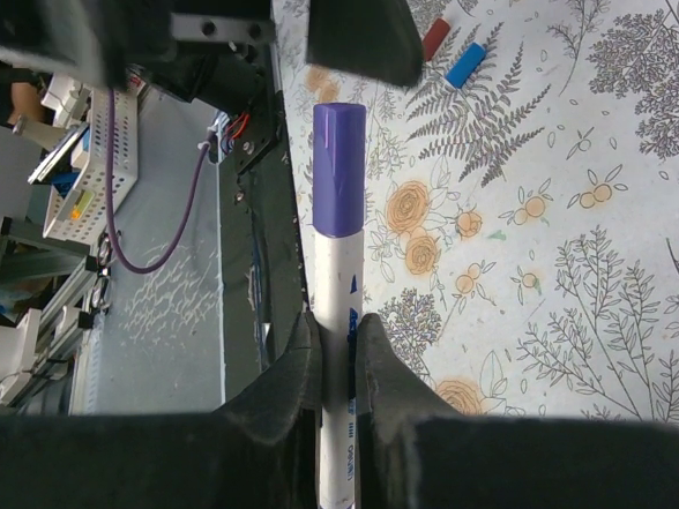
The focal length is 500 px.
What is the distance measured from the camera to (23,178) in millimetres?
2244

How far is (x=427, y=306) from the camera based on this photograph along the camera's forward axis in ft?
1.056

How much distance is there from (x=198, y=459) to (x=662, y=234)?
0.845 feet

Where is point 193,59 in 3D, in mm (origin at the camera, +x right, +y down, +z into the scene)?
(-148, -198, 509)

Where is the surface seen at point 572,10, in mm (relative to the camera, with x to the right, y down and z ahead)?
(141, -148, 302)

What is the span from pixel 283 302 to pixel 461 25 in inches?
10.33

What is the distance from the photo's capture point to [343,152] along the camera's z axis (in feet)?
0.375

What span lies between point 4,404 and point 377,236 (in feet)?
3.400

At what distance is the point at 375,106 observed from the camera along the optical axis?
16.47 inches

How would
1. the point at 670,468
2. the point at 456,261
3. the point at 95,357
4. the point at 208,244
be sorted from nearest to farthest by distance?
the point at 670,468 → the point at 456,261 → the point at 208,244 → the point at 95,357

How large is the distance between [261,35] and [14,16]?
0.301 feet

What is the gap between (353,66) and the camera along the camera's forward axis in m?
0.181

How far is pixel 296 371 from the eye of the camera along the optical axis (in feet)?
0.320

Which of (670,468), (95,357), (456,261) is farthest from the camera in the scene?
(95,357)

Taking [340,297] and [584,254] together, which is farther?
[584,254]

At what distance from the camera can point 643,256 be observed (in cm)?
23.6

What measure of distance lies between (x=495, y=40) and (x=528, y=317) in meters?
0.194

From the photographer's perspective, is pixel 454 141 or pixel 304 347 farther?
pixel 454 141

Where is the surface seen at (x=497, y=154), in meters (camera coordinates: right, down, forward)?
(0.099, -0.063, 0.315)

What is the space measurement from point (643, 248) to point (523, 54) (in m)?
0.154

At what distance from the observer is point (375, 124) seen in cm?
41.3

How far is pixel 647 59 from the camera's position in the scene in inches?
10.24

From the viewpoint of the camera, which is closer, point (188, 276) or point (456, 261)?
point (456, 261)
